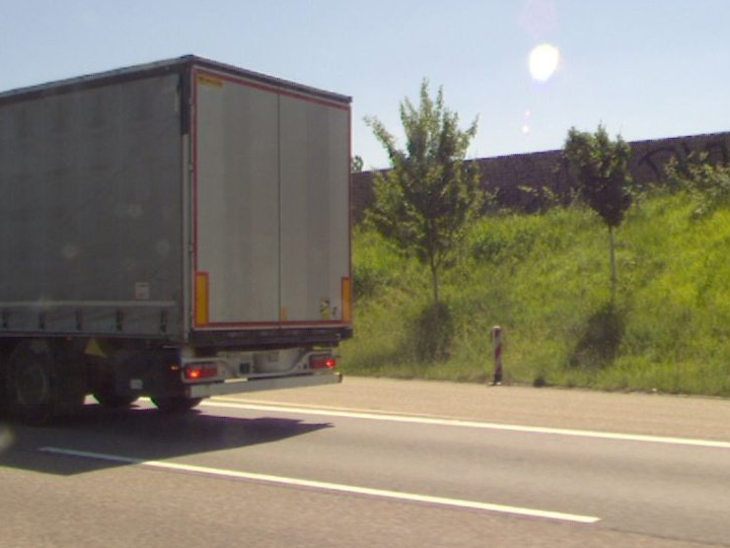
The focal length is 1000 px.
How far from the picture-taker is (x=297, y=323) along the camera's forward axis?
1175 centimetres

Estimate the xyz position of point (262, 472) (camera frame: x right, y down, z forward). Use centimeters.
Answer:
(-87, 167, 887)

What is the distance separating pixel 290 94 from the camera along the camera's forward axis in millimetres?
11696

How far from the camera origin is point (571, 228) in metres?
26.2

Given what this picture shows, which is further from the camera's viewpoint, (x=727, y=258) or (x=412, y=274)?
(x=412, y=274)

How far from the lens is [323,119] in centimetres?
1215

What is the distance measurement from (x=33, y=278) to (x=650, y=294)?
44.7 feet

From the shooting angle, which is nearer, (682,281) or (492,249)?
(682,281)

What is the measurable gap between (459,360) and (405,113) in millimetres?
5957

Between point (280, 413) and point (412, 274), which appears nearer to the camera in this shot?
point (280, 413)

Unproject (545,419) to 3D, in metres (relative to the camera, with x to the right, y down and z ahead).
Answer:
(2.31, 1.77, 12.41)

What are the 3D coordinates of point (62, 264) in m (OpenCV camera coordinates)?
(-3.47, -0.11, 12.17)

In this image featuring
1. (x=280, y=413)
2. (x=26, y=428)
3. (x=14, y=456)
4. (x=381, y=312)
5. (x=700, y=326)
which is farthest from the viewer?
(x=381, y=312)

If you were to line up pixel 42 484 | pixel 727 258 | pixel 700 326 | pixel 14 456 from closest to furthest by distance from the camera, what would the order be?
pixel 42 484 < pixel 14 456 < pixel 700 326 < pixel 727 258

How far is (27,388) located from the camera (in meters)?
12.8

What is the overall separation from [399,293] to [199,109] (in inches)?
704

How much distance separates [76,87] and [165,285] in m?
2.74

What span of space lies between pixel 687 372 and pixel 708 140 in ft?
31.6

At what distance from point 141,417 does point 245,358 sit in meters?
2.46

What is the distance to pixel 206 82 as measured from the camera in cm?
1089

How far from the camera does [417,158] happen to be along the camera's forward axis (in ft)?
80.5

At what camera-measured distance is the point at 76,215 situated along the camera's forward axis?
12.1 metres

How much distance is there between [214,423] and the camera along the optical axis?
12520 mm
